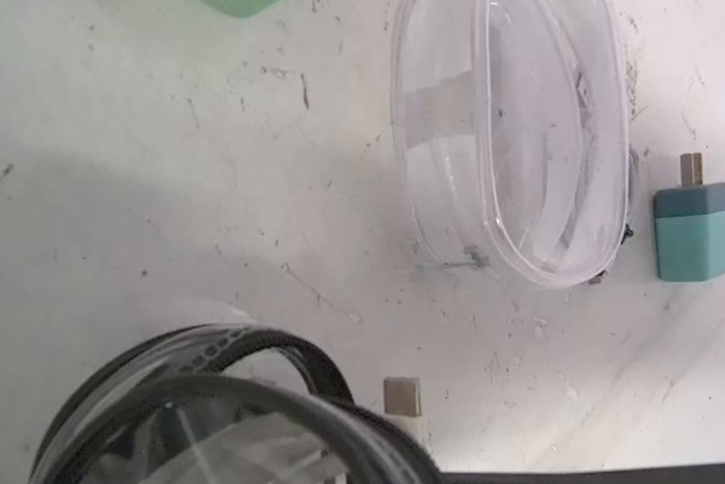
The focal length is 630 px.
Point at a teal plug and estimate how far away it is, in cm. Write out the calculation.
Pixel: (694, 207)
Opposite edges: (692, 153), (692, 281)
Size in the image = 281 - 153 = 128 px
Actual size ≈ 6.3 cm
Distance = focal length · actual size / size in the image = 630 · 6.3 / 128 = 31.0 cm
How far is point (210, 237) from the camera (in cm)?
15.6
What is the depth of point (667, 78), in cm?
34.8
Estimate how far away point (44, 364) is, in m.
0.131
